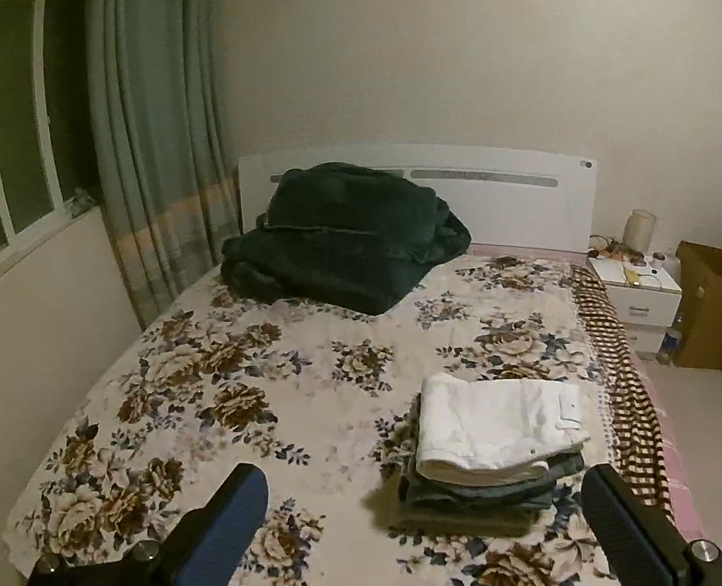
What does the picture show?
A bedroom with a bed covered in a floral sheet, holding a bundled blanket and a stack of clothes, with a small nightstand beside it.

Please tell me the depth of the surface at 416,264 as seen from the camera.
Looks like 165cm.

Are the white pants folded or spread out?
Folded

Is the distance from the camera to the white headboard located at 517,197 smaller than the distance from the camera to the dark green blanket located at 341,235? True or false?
false

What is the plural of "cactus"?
Cacti or cactuses

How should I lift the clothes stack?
Support it from underneath, keeping it level

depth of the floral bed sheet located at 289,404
Looks like 109cm.

